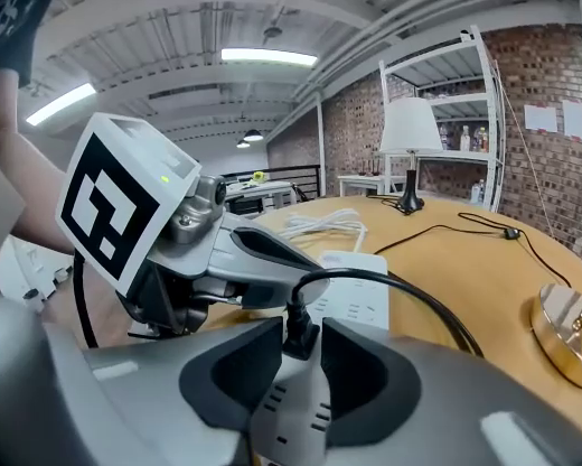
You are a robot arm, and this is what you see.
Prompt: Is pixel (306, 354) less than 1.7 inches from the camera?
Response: No.

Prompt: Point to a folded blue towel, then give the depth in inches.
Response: Not found.

